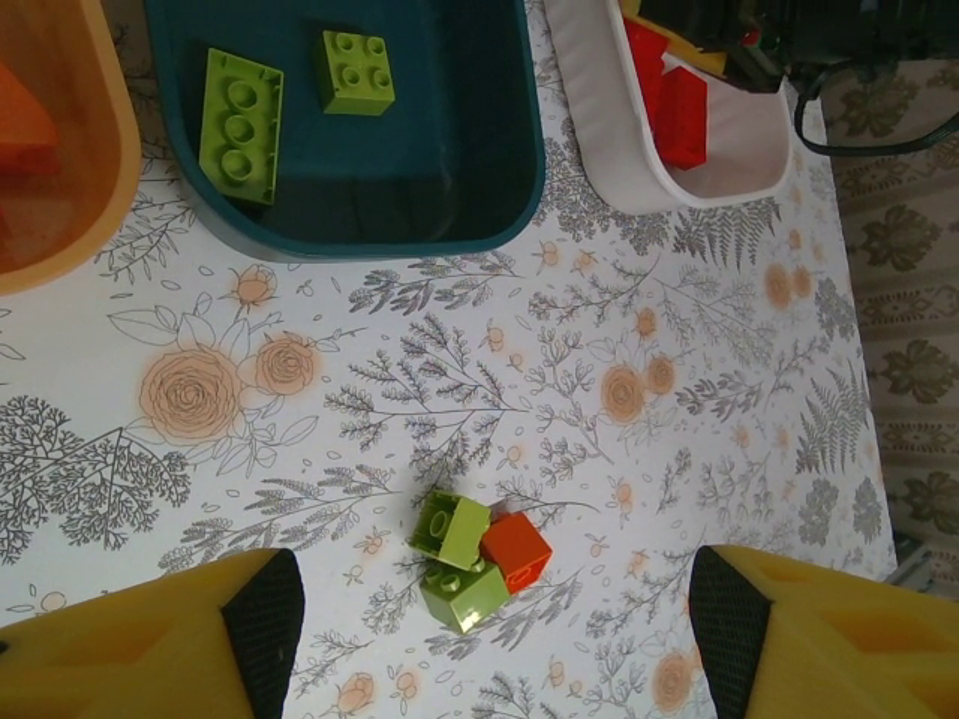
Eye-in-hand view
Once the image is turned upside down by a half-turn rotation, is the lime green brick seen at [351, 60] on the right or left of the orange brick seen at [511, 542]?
Right.
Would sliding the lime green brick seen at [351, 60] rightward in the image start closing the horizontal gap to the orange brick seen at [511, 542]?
Yes.
